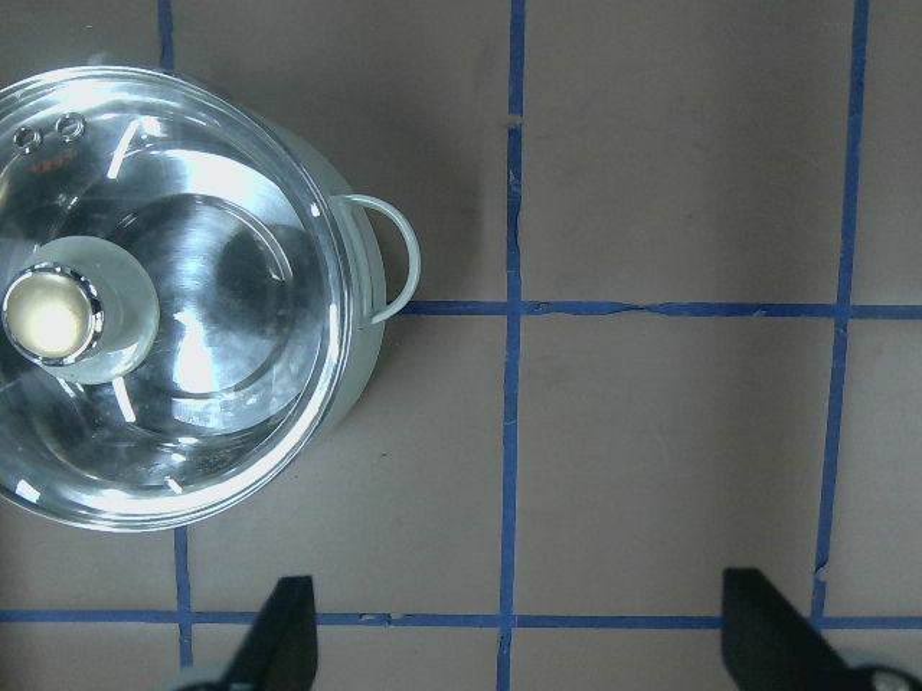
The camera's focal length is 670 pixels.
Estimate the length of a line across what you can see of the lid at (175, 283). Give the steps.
Physical size ≈ 23.4 cm
Edges: (175, 77), (175, 524)
Size in pixels = 524 − 77 = 447 px
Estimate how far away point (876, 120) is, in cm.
46.0
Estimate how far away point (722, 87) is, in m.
0.458
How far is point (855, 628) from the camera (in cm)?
50.4
